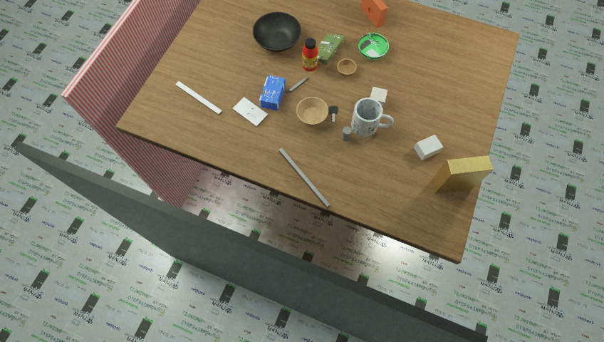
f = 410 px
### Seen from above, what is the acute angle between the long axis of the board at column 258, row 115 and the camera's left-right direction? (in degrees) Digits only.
39

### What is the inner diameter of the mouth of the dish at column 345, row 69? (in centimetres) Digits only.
5.0

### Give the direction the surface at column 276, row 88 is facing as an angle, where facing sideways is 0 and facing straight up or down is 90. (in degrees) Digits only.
90

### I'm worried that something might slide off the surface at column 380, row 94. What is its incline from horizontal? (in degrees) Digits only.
0

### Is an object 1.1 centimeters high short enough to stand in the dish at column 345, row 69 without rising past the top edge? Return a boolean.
true

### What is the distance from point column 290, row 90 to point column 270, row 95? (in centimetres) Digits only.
7.4

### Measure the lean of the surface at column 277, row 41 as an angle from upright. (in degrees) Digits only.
90

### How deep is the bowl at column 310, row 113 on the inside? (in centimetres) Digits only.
2.4

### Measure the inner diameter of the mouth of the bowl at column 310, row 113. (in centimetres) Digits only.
8.3

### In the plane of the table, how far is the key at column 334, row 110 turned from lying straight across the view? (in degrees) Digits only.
86

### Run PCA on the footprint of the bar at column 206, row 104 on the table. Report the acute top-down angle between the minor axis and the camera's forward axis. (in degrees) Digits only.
37

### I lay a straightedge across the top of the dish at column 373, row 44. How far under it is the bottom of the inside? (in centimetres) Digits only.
2.0

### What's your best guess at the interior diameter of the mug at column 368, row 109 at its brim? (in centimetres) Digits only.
6.4

